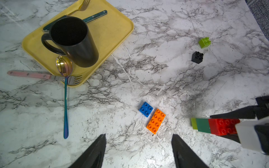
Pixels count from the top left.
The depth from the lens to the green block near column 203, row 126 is 233 mm.
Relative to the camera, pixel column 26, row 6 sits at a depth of 305 mm.
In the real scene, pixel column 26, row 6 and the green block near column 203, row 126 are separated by 625 mm, point to point.
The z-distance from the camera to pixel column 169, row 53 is 347 mm.
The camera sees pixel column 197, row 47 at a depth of 373 mm.
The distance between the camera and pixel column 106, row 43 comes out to 317 mm.
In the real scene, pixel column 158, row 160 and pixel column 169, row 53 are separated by 323 mm, point to point.
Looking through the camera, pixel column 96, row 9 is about 340 mm away.
